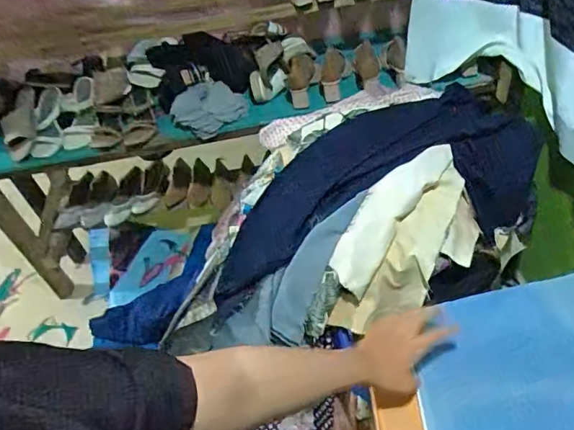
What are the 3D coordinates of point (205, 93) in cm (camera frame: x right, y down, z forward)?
(-22.5, -34.6, 131.2)

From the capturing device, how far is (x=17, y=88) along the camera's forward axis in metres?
1.365

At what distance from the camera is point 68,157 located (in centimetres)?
124.7

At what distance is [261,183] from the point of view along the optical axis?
1.129m

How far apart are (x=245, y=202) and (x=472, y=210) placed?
54.7cm

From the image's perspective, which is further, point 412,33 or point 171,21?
point 171,21

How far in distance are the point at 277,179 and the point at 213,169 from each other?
2.604 feet

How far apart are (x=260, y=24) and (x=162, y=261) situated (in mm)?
977

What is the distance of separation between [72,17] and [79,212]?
24.65 inches

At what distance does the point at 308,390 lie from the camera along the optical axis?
478 millimetres

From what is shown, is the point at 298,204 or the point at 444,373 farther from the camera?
the point at 298,204

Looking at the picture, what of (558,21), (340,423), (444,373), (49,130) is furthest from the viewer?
(49,130)

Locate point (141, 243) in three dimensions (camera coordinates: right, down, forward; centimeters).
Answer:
(-54.1, 10.8, 180.8)

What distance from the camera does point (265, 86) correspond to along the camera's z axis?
129.0 cm

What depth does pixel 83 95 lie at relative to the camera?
1350 mm

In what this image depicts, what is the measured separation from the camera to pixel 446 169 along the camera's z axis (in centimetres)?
89.5

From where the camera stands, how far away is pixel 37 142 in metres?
1.256

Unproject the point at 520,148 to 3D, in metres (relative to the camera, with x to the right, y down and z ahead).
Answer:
(0.531, -0.152, 0.950)

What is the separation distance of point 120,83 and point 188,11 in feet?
0.920

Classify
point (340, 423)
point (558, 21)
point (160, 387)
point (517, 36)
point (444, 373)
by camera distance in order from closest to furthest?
point (160, 387)
point (444, 373)
point (558, 21)
point (517, 36)
point (340, 423)

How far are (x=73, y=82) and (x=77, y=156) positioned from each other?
23.3 cm

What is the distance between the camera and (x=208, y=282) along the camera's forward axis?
1223 mm

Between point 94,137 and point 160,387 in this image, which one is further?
point 94,137
